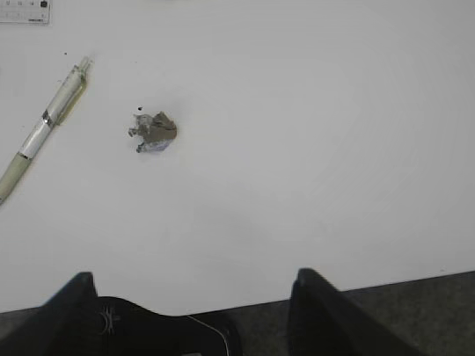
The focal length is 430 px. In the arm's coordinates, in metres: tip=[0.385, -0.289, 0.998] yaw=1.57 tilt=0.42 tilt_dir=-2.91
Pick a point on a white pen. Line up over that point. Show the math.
White pen: pixel (73, 86)
Where the gripper would land: (215, 218)
Error right in the image: about -0.116 m
Error up in the image: about 0.109 m
Image right, in the arm's axes = (cos(yaw), sin(yaw)) = (cos(1.57), sin(1.57)) = (0.001, 1.000)
Image up, in the arm's axes = (-sin(yaw), cos(yaw)) = (-1.000, 0.001)
Move = error right * image right + error up * image up = -0.116 * (0.001, 1.000) + 0.109 * (-1.000, 0.001) = (-0.109, -0.116) m
Goal = tip + move = (0.385, -0.289) + (-0.109, -0.116) = (0.276, -0.405) m
Distance to move = sqrt((-0.109)^2 + (-0.116)^2) = 0.159 m
Already lined up (within 0.02 m)? 0.159 >= 0.02, so no
